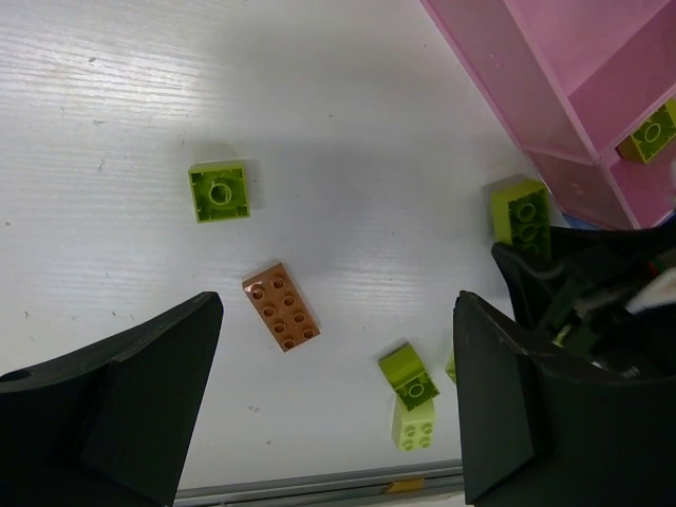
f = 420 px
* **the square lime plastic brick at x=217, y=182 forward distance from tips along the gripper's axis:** 10.6 cm
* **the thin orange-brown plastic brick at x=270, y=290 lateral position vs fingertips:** Left by 4.2 cm
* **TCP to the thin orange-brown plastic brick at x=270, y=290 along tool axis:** 8.4 cm
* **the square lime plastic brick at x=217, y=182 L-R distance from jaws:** Left by 6.6 cm
